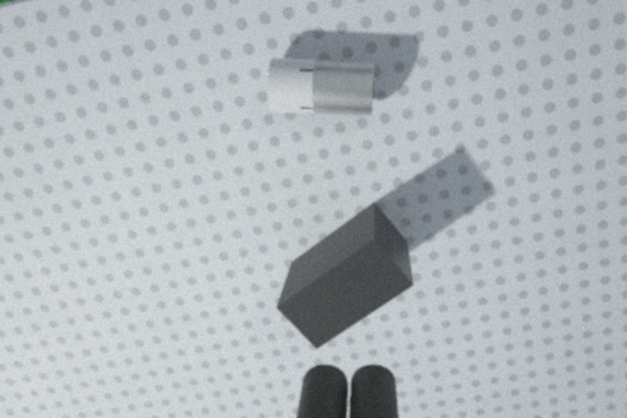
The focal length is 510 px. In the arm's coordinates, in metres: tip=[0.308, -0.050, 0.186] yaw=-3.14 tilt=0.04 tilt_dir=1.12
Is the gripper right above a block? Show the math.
Block: pixel (346, 276)
Going straight down, the gripper lands at: (358, 251)
Error right in the picture: about -0.006 m
Error up in the picture: about -0.014 m
Picture right, in the arm's axes = (cos(yaw), sin(yaw)) = (cos(-3.14), sin(-3.14)) = (-1.000, -0.002)
Picture up, in the arm's axes = (-sin(yaw), cos(yaw)) = (0.002, -1.000)
Move = error right * picture right + error up * picture up = -0.006 * (-1.000, -0.002) + (-0.014) * (0.002, -1.000) = (0.006, 0.014) m
New position = tip + move = (0.308, -0.050) + (0.006, 0.014) = (0.314, -0.036) m
Length of the move = sqrt(0.006^2 + 0.014^2) = 0.015 m
Lined up (within 0.02 m)? 0.015 < 0.02, so yes
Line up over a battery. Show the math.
Battery: pixel (321, 86)
Going straight down, the gripper lands at: (358, 251)
Error right in the picture: about -0.019 m
Error up in the picture: about 0.073 m
Picture right, in the arm's axes = (cos(yaw), sin(yaw)) = (cos(-3.14), sin(-3.14)) = (-1.000, -0.002)
Picture up, in the arm's axes = (-sin(yaw), cos(yaw)) = (0.002, -1.000)
Move = error right * picture right + error up * picture up = -0.019 * (-1.000, -0.002) + 0.073 * (0.002, -1.000) = (0.019, -0.073) m
New position = tip + move = (0.308, -0.050) + (0.019, -0.073) = (0.327, -0.123) m
Length of the move = sqrt(0.019^2 + (-0.073)^2) = 0.075 m
Lined up already (within 0.02 m)? 0.075 >= 0.02, so no
